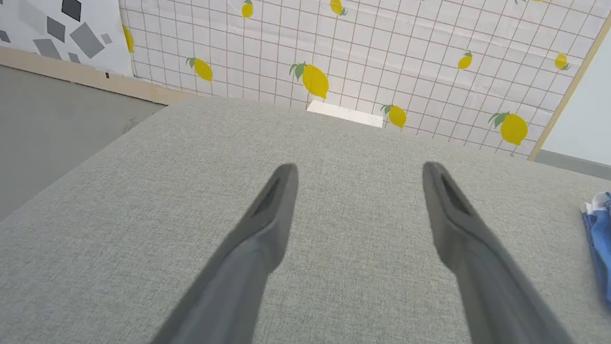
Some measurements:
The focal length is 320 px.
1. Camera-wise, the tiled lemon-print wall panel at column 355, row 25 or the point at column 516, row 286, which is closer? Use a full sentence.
Of the tiled lemon-print wall panel at column 355, row 25 and the point at column 516, row 286, the camera is closer to the point at column 516, row 286.
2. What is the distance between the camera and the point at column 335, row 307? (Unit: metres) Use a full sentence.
Looking through the camera, the point at column 335, row 307 is about 0.213m away.
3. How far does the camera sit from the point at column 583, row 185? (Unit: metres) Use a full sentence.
The distance between the lens and the point at column 583, row 185 is 0.366m.
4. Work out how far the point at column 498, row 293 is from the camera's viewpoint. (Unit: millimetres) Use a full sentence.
Looking through the camera, the point at column 498, row 293 is about 70mm away.
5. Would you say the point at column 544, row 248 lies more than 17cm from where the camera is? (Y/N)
Y.
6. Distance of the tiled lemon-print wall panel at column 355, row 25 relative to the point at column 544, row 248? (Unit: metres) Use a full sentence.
The straight-line distance between the point at column 544, row 248 and the tiled lemon-print wall panel at column 355, row 25 is 0.707m.
